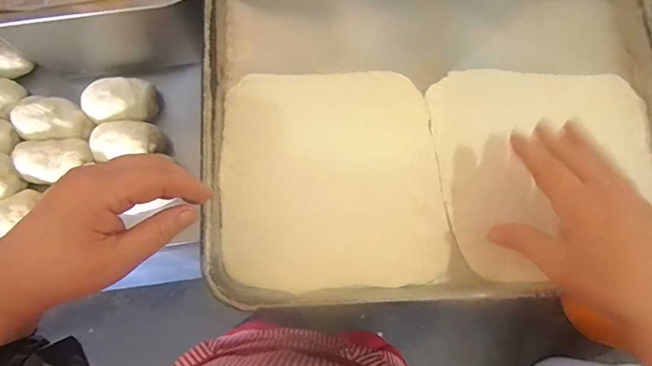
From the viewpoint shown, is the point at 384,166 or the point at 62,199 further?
the point at 384,166

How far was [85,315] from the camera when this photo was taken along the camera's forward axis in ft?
3.858

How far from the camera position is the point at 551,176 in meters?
0.290

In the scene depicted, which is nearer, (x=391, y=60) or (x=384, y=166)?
(x=384, y=166)

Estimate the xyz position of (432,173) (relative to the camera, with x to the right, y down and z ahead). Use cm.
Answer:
(9.1, -0.8, 36.2)

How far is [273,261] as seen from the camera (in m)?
0.350

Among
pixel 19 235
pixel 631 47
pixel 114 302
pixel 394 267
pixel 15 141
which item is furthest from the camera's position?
pixel 114 302

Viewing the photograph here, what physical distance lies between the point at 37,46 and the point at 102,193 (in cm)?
37.7

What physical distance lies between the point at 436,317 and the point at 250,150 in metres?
1.097

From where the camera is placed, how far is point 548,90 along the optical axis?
38.2 centimetres

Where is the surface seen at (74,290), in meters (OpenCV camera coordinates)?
(-0.147, 0.063, 0.247)

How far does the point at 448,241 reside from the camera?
0.346m

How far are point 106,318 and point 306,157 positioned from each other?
110.3 cm

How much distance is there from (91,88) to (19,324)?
1.104 feet

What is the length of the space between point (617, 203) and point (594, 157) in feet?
0.152

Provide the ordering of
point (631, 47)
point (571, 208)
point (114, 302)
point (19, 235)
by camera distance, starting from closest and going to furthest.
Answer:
point (19, 235)
point (571, 208)
point (631, 47)
point (114, 302)

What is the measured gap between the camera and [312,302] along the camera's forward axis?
31.6cm

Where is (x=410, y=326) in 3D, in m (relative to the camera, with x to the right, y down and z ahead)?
(0.261, 0.444, 1.307)

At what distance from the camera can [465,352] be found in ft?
3.949

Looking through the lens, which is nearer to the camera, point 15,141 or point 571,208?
point 571,208

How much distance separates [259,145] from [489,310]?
1.078 m

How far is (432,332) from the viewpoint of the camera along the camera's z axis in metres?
1.275

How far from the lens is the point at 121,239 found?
0.254 m
